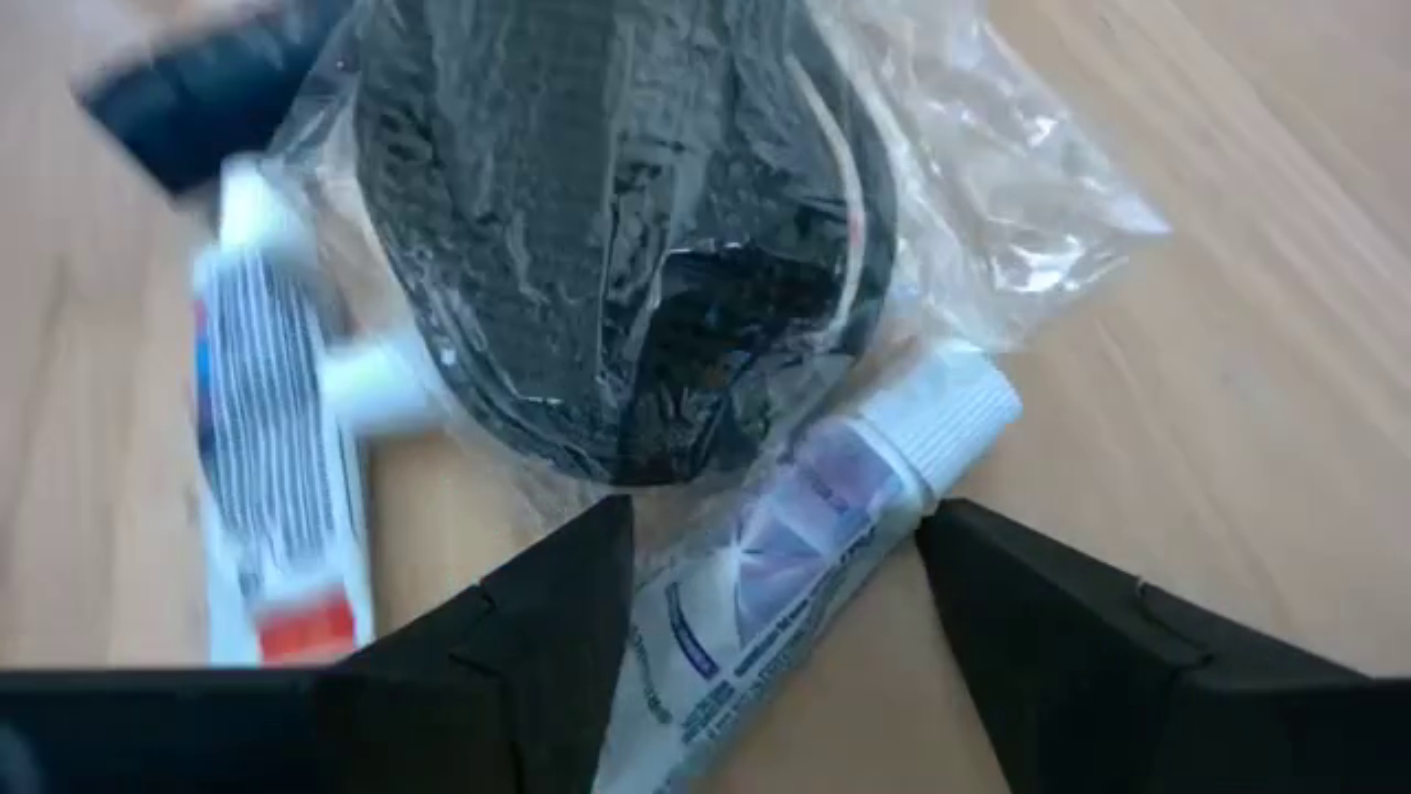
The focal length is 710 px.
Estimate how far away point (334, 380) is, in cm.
11.0
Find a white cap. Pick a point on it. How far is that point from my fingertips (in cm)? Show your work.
Where the fingertips would meet: at (776, 522), depth ≈ 10.9 cm
White cap: at (938, 409), depth ≈ 9.5 cm
Forward = object depth − fingertip depth = 9.5 − 10.9 = -1.4 cm
Right of the fingertips ≈ 2.0 cm
Down from the fingertips ≈ -1.7 cm
Total distance = √(forward² + right² + down²) = √((-1.4)² + 2.0² + (-1.7)²) = 3.0 cm
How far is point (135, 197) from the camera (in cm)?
15.5
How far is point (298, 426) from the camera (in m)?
0.109
